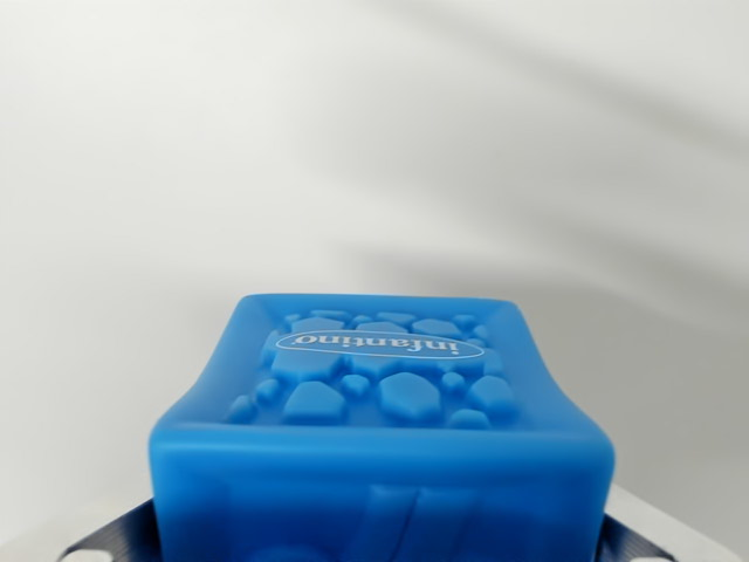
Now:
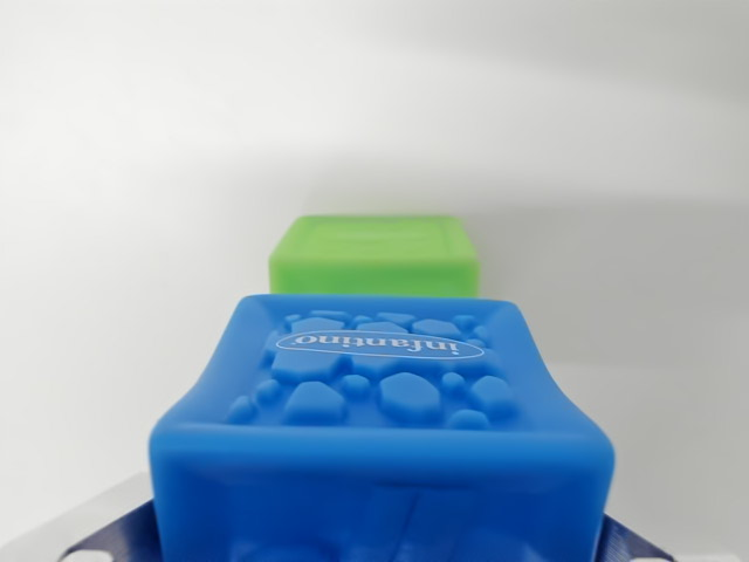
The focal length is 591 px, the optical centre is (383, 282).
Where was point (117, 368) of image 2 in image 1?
out of view
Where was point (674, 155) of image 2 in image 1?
out of view
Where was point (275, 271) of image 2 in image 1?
out of view
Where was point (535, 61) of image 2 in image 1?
out of view
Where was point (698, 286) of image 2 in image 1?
out of view
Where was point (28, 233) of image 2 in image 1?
out of view
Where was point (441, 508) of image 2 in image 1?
moved
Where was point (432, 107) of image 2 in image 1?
out of view
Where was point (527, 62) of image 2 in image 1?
out of view
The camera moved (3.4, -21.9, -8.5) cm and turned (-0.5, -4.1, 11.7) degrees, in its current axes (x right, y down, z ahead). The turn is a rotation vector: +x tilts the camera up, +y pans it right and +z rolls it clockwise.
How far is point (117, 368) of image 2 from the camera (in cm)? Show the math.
Match in image 1: out of view, so can't triangulate
Estimated depth ≈ 21.2 cm
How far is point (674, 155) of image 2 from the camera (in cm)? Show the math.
Match in image 1: out of view, so can't triangulate
Estimated depth ≈ 19.0 cm
